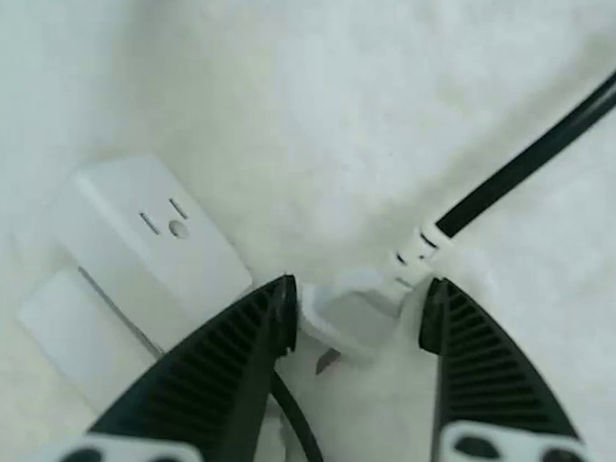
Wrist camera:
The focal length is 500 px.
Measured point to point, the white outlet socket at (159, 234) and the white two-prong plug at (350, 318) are 2.1 inches apart.
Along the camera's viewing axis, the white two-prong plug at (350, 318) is 5.1 inches out.
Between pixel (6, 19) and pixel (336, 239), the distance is 5.5 inches.
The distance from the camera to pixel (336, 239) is 5.4 inches.
